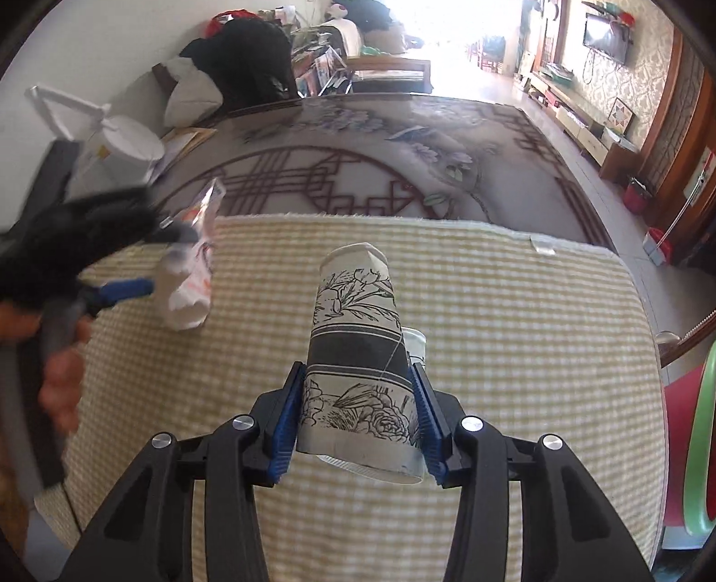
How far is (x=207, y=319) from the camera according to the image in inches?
8.68

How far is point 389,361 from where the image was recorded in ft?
0.32

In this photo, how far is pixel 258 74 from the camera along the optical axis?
54.9cm

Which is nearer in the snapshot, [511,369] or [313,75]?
[511,369]

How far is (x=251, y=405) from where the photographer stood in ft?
0.59

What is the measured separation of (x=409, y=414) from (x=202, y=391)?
0.577 ft

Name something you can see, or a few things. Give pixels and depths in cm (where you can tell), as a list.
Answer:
- crumpled wrapper [189, 286]: 19.1 cm
- white desk lamp [114, 140]
- striped mat [516, 359]: 18.1 cm
- flattened paper cup [356, 359]: 9.5 cm

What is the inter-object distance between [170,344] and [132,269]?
0.482 ft

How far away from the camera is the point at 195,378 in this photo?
0.630 ft

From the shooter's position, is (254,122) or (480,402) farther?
(254,122)

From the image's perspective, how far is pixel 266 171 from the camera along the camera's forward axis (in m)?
0.33

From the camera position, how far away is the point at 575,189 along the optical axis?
0.29 m

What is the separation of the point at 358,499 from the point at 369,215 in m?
0.24

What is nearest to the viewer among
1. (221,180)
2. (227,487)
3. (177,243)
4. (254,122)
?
(227,487)

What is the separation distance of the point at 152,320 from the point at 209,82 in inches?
23.60

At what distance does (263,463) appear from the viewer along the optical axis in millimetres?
62

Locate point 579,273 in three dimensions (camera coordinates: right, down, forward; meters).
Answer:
(0.219, -0.020, 0.214)

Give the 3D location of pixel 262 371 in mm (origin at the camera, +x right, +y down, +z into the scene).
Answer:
(-70, 59, 193)
